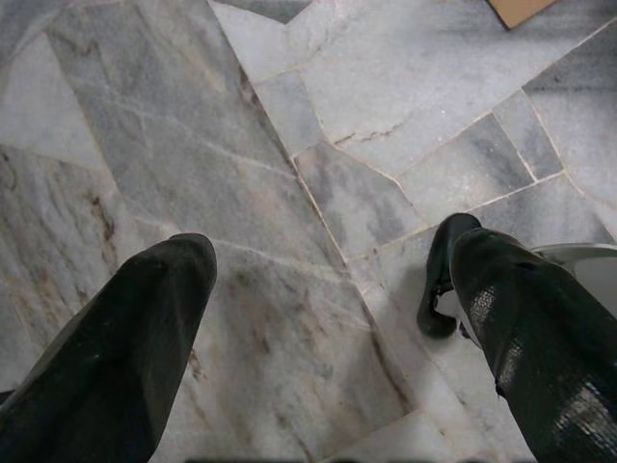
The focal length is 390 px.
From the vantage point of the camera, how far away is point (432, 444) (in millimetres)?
619

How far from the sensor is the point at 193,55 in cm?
69.2

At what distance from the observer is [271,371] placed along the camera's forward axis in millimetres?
671

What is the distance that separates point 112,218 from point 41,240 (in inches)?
6.72

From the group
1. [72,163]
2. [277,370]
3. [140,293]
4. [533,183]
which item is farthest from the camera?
[72,163]

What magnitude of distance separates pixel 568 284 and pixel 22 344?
98.0cm

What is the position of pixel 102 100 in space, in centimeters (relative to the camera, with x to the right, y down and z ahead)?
(-39.8, -24.8, 73.4)

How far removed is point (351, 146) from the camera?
2.091ft

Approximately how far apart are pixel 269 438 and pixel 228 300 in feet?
0.82

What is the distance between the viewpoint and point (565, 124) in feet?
1.90

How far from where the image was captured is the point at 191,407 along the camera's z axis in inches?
27.59

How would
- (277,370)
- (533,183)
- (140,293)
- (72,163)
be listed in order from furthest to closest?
(72,163) > (277,370) > (533,183) > (140,293)

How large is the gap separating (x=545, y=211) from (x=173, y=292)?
2.091 feet

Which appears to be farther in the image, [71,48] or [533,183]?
[71,48]

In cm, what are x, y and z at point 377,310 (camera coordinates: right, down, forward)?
(10.7, 12.9, 63.4)

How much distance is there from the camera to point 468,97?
0.60 meters

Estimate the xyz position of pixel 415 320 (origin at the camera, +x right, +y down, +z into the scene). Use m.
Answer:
(0.165, 0.144, 0.623)

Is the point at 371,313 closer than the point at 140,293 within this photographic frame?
No

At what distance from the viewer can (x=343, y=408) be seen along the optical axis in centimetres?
64.8

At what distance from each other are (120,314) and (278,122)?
2.069 ft

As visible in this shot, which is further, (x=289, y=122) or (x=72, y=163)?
(x=72, y=163)

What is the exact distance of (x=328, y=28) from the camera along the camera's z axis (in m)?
0.64

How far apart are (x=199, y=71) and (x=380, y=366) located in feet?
1.96
